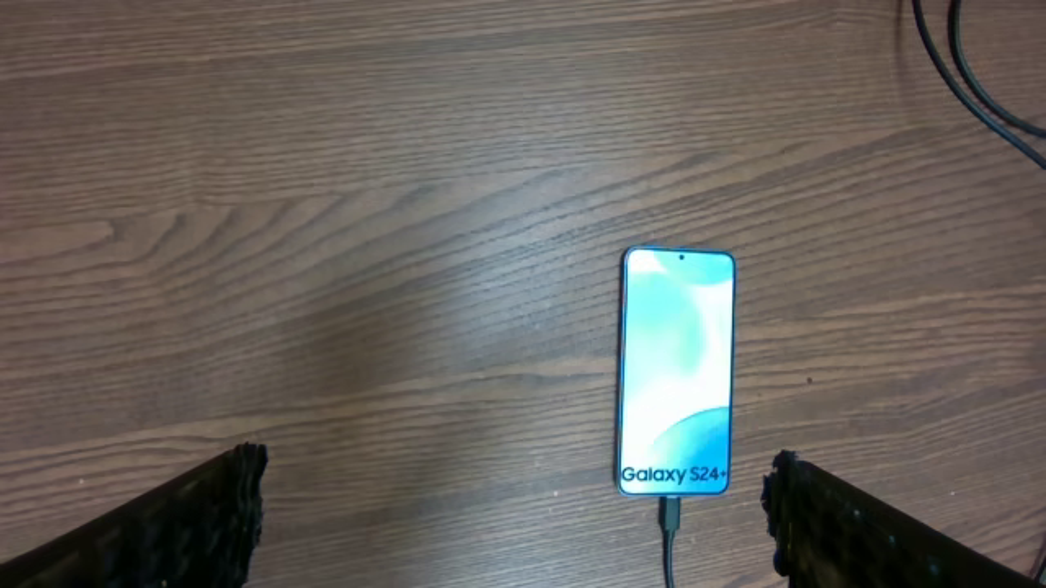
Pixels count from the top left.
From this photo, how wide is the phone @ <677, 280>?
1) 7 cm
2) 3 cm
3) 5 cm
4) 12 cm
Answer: 1)
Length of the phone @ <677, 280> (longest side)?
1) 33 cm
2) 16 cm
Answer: 2)
